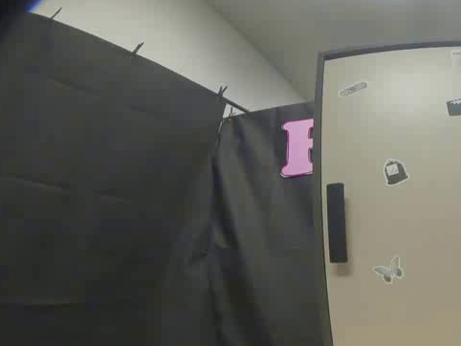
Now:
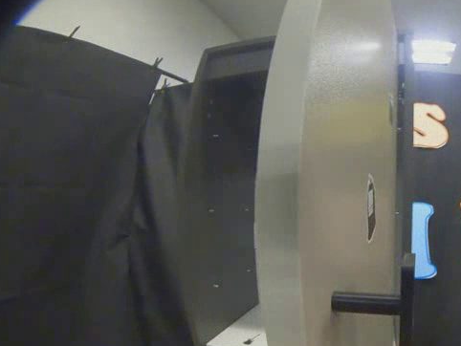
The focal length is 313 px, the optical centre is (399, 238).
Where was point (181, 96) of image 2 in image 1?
[250, 123]
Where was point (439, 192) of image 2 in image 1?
out of view
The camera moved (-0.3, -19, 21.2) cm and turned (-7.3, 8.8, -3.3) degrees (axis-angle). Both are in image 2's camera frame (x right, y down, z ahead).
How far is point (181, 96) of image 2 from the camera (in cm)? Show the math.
Same point in image 1: (250, 123)
Lens distortion: too large to triangulate
Estimated depth ≈ 101.4 cm
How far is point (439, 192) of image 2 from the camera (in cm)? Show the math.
Same point in image 1: out of view, so can't triangulate
Estimated depth ≈ 114.1 cm
